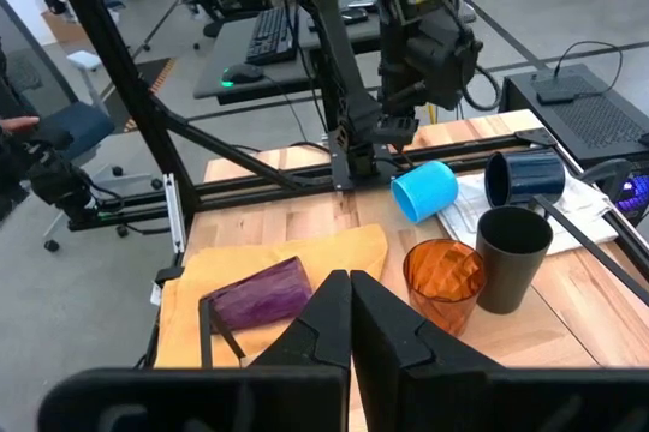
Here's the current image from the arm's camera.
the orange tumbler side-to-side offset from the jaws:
right by 14.2 centimetres
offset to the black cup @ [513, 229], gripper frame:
right by 22.7 centimetres / down by 12.2 centimetres / forward by 33.8 centimetres
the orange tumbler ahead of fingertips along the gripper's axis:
31.9 centimetres
